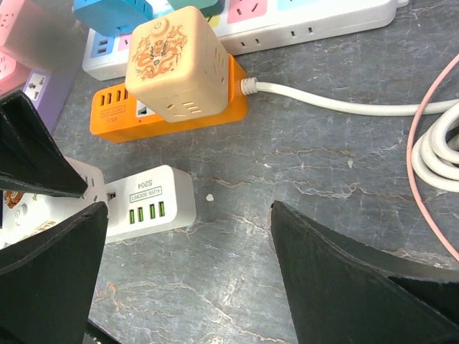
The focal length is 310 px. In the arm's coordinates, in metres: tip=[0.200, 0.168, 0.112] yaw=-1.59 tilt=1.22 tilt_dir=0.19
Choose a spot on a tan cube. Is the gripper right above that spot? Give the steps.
Tan cube: at (176, 75)
Spot straight below the gripper: (259, 228)
Gap right in the picture ≈ -0.017 m
Gap up in the picture ≈ 0.088 m
Picture right, in the arm's axes = (cos(yaw), sin(yaw)) = (cos(-1.59), sin(-1.59)) = (-0.019, -1.000)
Picture up, in the arm's axes = (-sin(yaw), cos(yaw)) = (1.000, -0.019)
Move = gap right · picture right + gap up · picture up = -0.017 · (-0.019, -1.000) + 0.088 · (1.000, -0.019) = (0.088, 0.015) m
Target = tip + move = (0.200, 0.168) + (0.088, 0.015) = (0.288, 0.183) m
Length of the move = √(0.088² + 0.015²) = 0.089 m
Lined up (within 0.02 m)? 0.089 ≥ 0.02, so no
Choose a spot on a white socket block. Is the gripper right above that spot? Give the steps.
White socket block: at (158, 189)
Spot straight below the gripper: (259, 228)
Gap right in the picture ≈ -0.074 m
Gap up in the picture ≈ 0.034 m
Picture right, in the arm's axes = (cos(yaw), sin(yaw)) = (cos(-1.59), sin(-1.59)) = (-0.019, -1.000)
Picture up, in the arm's axes = (-sin(yaw), cos(yaw)) = (1.000, -0.019)
Move = gap right · picture right + gap up · picture up = -0.074 · (-0.019, -1.000) + 0.034 · (1.000, -0.019) = (0.035, 0.073) m
Target = tip + move = (0.200, 0.168) + (0.035, 0.073) = (0.235, 0.241) m
Length of the move = √(0.035² + 0.073²) = 0.081 m
Lined up (within 0.02 m)? 0.081 ≥ 0.02, so no
